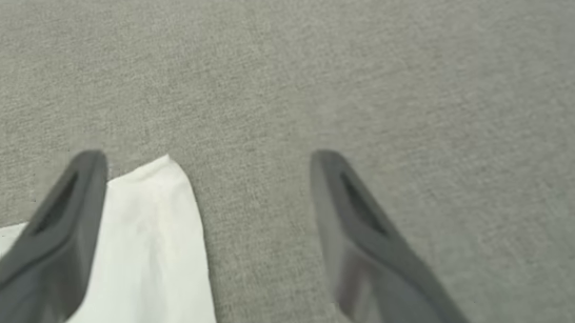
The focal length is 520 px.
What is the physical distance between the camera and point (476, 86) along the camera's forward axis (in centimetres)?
23.9

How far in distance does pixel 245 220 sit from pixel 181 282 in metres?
0.036

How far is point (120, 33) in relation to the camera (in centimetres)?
29.4

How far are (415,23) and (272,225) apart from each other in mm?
136

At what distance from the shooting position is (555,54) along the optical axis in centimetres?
24.8

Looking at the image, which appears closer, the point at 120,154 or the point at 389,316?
the point at 389,316

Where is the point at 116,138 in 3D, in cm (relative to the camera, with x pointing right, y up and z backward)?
(-8.2, 1.1, -23.7)

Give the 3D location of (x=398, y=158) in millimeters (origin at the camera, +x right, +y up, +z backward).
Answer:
(44, 2, -219)

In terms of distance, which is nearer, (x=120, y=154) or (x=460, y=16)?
(x=120, y=154)

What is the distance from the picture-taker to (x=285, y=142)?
0.227 metres

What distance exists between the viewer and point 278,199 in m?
0.210

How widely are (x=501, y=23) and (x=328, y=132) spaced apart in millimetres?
107

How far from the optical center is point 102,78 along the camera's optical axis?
0.266 meters

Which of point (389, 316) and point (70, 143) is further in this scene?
point (70, 143)

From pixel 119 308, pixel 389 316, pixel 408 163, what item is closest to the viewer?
pixel 389 316

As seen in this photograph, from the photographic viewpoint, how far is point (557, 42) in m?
0.252

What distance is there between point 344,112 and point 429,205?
5.7 cm

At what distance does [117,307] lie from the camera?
181 mm

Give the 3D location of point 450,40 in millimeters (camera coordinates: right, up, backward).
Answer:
(77, 59, -259)

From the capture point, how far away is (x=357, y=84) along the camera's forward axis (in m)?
0.245

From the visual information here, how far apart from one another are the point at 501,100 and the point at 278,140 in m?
0.095

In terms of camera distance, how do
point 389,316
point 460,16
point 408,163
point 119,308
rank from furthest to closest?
point 460,16 > point 408,163 > point 119,308 > point 389,316

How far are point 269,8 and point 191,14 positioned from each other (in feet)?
0.154
